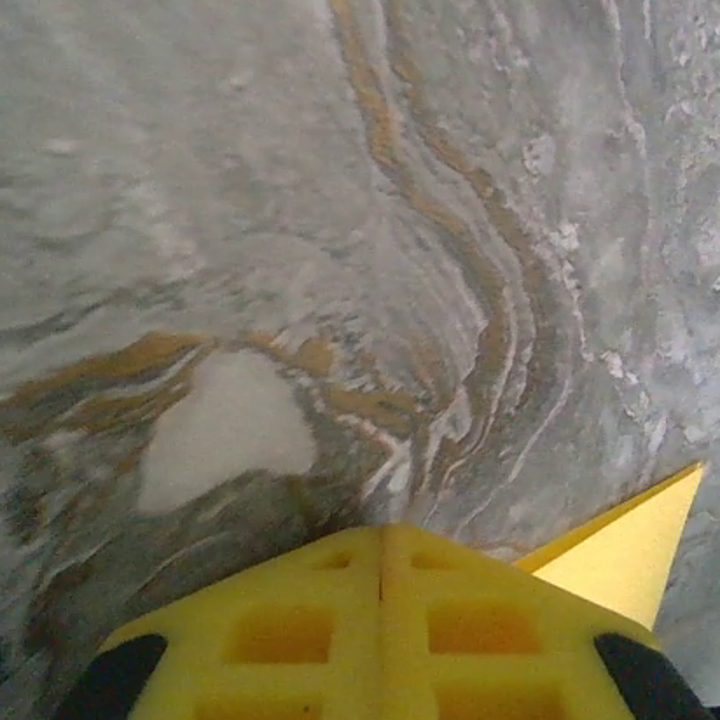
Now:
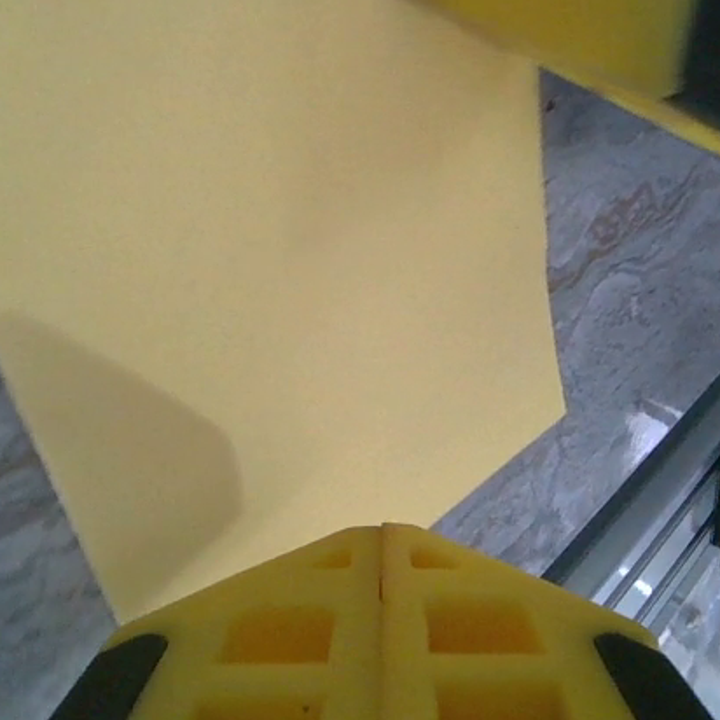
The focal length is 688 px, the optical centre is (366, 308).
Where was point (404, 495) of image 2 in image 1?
out of view
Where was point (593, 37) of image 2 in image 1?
out of view
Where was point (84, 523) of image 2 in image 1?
out of view
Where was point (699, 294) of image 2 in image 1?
out of view
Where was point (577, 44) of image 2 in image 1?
out of view
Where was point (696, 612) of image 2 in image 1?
out of view
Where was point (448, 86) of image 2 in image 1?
out of view
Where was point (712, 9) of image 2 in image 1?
out of view
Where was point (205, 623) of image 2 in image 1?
on the gripper
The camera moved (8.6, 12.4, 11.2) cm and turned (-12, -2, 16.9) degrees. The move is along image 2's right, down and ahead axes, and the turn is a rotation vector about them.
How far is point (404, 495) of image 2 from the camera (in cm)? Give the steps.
Match in image 1: out of view, so can't triangulate
Estimated depth: about 12.6 cm
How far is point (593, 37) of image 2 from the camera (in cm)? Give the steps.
Match in image 1: out of view, so can't triangulate
Estimated depth: about 7.4 cm
